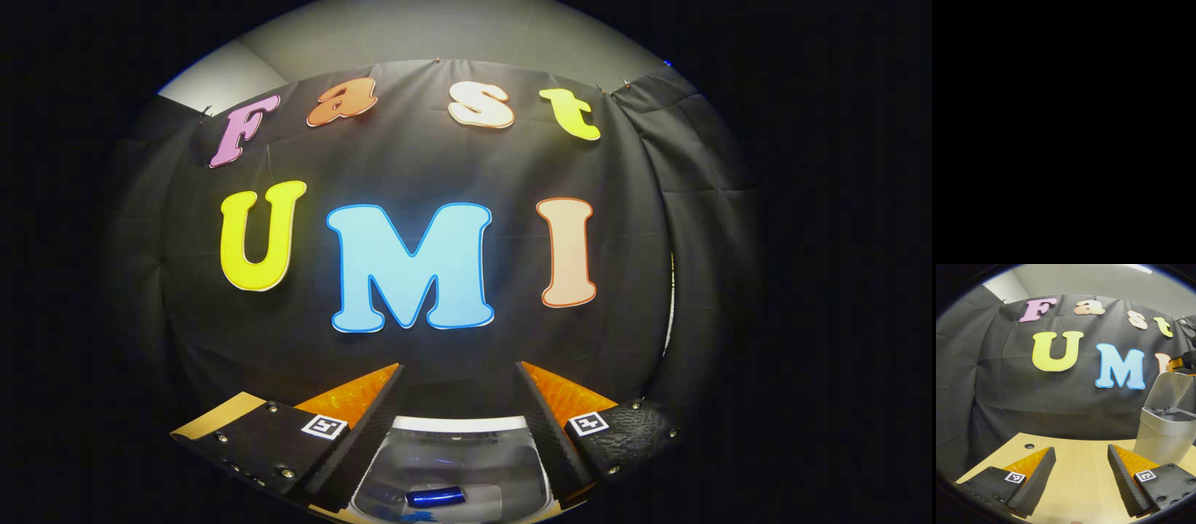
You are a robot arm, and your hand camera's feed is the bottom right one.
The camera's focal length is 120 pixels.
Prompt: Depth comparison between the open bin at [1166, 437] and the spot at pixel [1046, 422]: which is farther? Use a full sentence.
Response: As for the open bin at [1166, 437] and the spot at pixel [1046, 422], the farther away is the spot at pixel [1046, 422].

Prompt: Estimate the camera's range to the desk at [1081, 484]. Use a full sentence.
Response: The estimated depth of the desk at [1081, 484] from the camera is 28.1 centimeters.

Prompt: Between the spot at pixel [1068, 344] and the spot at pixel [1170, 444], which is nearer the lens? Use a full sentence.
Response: Between the spot at pixel [1170, 444] and the spot at pixel [1068, 344], the one more in the foreground is the spot at pixel [1170, 444].

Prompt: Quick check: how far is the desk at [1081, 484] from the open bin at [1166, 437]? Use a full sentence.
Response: Taking depth into account, the desk at [1081, 484] and the open bin at [1166, 437] are 32.9 centimeters apart.

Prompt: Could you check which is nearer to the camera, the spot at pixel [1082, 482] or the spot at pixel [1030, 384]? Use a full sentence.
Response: Comparing how far the spot at pixel [1082, 482] and the spot at pixel [1030, 384] are from the camera, the nearer is the spot at pixel [1082, 482].

